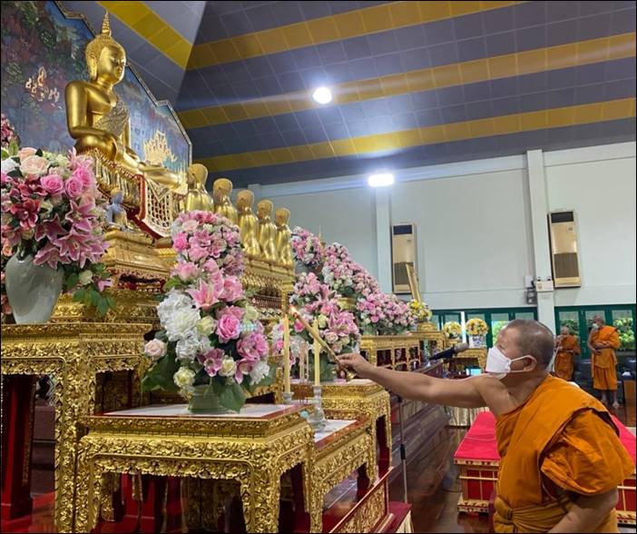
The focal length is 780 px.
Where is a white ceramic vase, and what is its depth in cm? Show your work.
Position in the image: (32, 290)
Opposite edges: (24, 258), (39, 322)
Apparent size = sqrt((39 - 24)^2 + (322 - 258)^2) = 66 px
Real size ≈ 26.2 cm
Depth = focal length * real size / apparent size = 780 * 26.2 / 66 = 309.6 cm
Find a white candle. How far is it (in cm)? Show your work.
Position in the image: (286, 354)
Opposite edges: (286, 313), (286, 392)
Apparent size = 392 - 313 = 79 px
Real size ≈ 32.8 cm
Depth = focal length * real size / apparent size = 780 * 32.8 / 79 = 323.8 cm
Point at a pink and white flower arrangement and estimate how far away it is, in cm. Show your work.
Position in the image: (208, 317)
Opposite edges: (202, 212), (226, 408)
Apparent size = sqrt((226 - 202)^2 + (408 - 212)^2) = 197 px
Real size ≈ 78.1 cm
Depth = focal length * real size / apparent size = 780 * 78.1 / 197 = 309.2 cm
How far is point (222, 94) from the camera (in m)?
3.696
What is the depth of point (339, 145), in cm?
375.1
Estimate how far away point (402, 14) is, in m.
3.203
